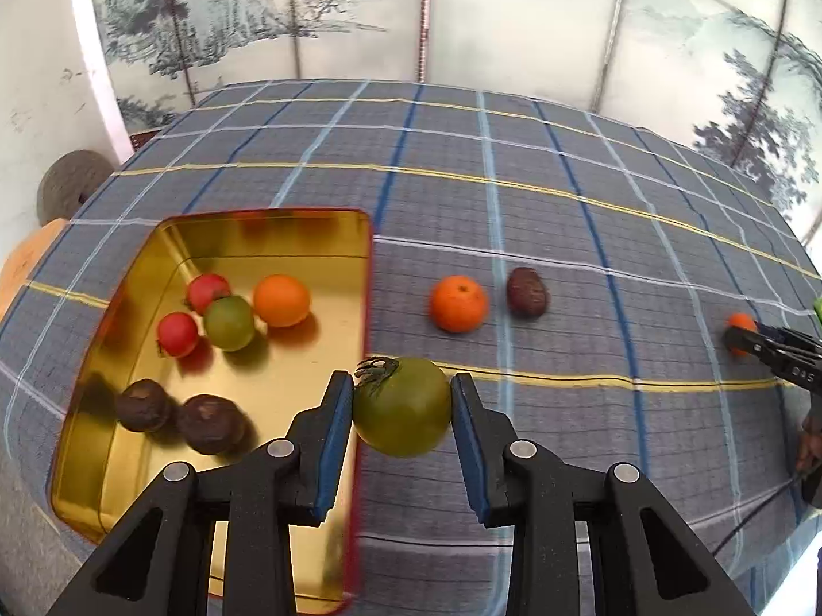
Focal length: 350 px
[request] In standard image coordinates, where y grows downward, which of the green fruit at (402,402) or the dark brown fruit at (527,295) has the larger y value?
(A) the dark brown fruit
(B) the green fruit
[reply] B
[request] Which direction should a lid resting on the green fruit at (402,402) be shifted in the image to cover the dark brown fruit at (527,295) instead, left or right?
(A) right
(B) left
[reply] A
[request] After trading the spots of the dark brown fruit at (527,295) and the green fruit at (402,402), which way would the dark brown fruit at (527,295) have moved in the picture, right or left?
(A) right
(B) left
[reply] B
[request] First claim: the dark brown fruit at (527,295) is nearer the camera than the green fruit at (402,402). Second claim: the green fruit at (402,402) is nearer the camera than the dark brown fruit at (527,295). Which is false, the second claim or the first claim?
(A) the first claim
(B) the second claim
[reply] A
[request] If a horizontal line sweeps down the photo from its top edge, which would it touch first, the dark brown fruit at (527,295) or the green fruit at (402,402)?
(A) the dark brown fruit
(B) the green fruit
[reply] A
